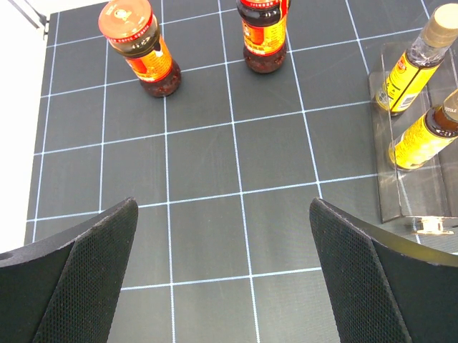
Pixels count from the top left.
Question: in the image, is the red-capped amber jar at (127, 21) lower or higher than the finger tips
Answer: higher

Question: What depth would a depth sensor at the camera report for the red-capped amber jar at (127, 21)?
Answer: 32.5 centimetres

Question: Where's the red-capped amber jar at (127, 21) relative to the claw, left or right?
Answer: left

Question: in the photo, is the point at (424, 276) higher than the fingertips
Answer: no

